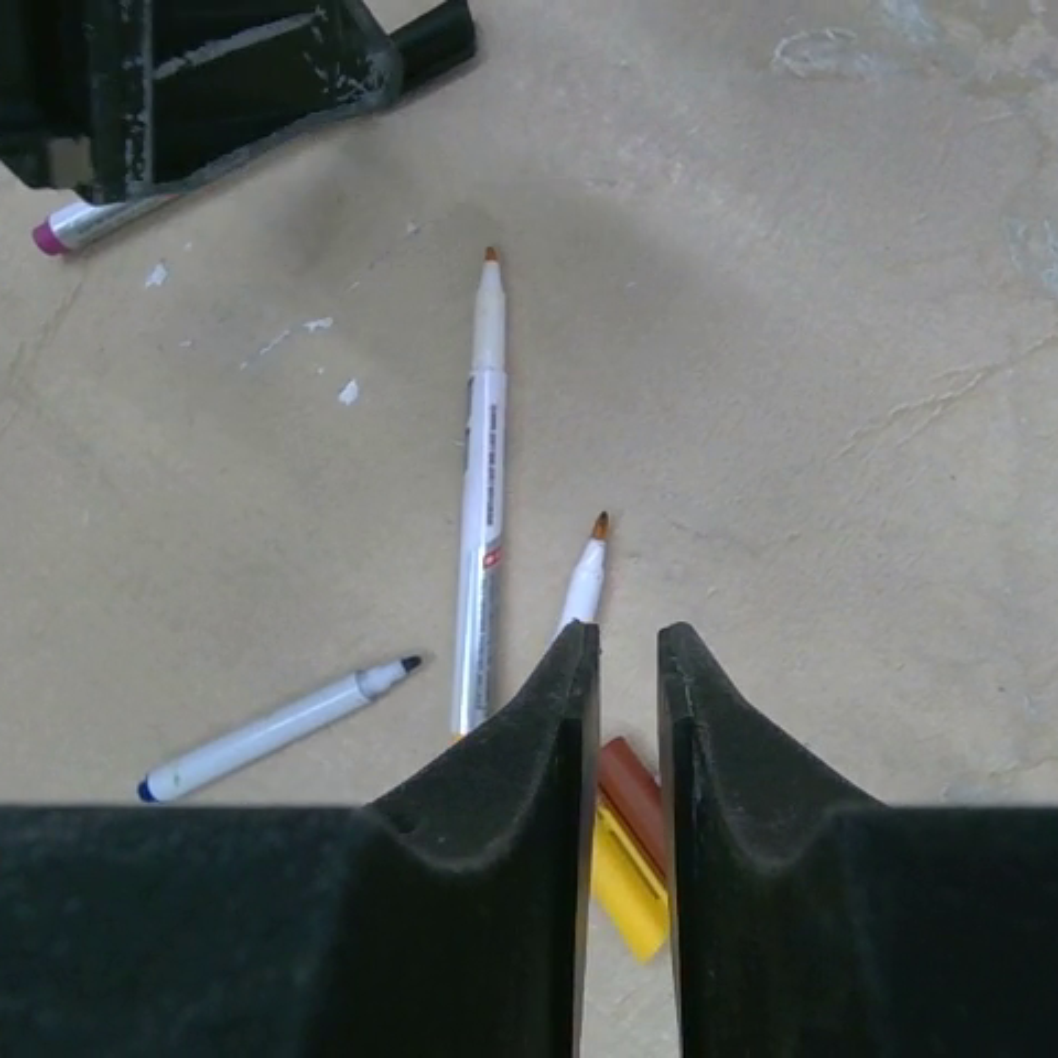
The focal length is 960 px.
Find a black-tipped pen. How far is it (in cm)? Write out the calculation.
Pixel: (274, 728)
Edges: (138, 797), (422, 659)
Span in the image = √((422 - 138)² + (797 - 659)²) = 316 px
True span ≈ 8.8 cm
Distance from the camera = focal length · true span / span in the image = 960 · 8.8 / 316 = 26.7 cm
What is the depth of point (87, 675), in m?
0.269
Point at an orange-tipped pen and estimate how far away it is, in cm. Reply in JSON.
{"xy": [483, 488], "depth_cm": 24.6}
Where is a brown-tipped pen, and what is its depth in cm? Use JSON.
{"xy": [583, 578], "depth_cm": 24.2}
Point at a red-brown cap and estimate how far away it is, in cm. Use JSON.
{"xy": [633, 787], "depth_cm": 23.0}
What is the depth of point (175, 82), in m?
0.180
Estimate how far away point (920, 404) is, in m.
0.232
